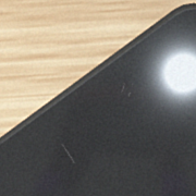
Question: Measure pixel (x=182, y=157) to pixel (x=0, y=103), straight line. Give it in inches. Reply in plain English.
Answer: Straight line: 2.7 inches.

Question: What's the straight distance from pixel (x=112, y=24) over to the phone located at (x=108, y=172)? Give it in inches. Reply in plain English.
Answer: I'd say 2.0 inches.

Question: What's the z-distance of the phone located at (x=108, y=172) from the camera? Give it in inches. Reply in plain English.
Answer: That's 4.5 inches.

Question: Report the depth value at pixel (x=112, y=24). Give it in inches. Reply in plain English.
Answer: Maybe 4.5 inches.

